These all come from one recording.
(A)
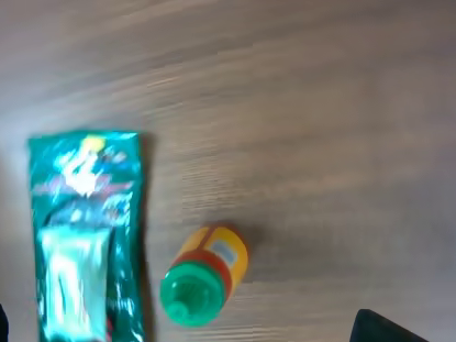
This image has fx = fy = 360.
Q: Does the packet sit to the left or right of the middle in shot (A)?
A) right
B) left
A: B
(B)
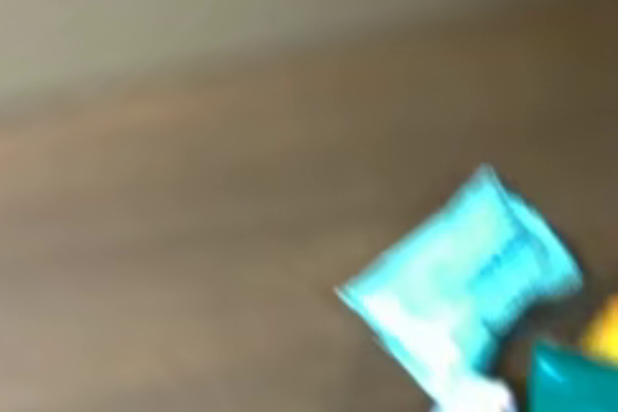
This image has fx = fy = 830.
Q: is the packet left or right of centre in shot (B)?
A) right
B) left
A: A
